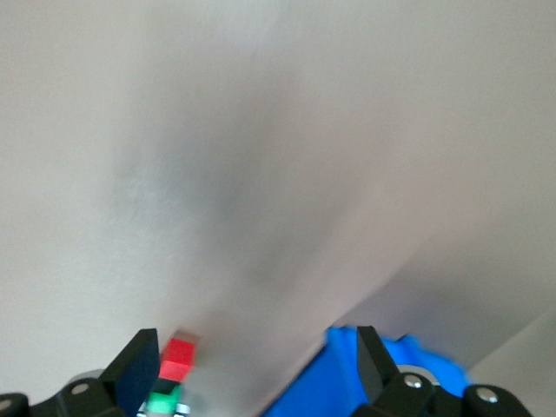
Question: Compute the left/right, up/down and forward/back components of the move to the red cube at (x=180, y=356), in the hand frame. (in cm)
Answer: 12.1 centimetres left, 17.0 centimetres down and 26.9 centimetres forward to get there.

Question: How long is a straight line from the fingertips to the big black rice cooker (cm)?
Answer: I can't answer that: there isn't a big black rice cooker in the photo.

